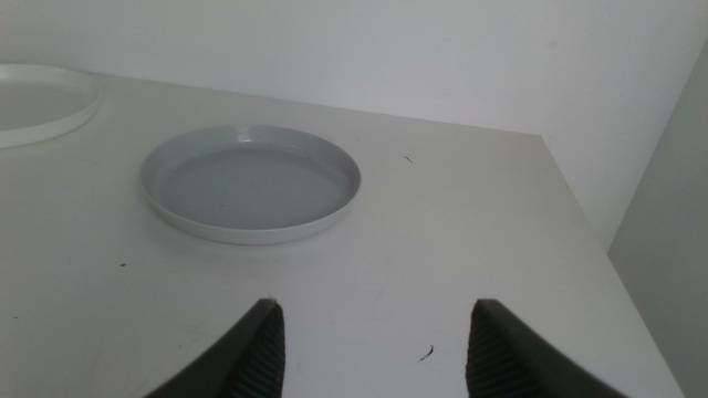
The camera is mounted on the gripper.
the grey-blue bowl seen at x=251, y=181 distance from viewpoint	449 mm.
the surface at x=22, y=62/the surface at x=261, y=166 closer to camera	The surface at x=261, y=166.
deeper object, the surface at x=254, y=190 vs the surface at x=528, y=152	The surface at x=528, y=152.
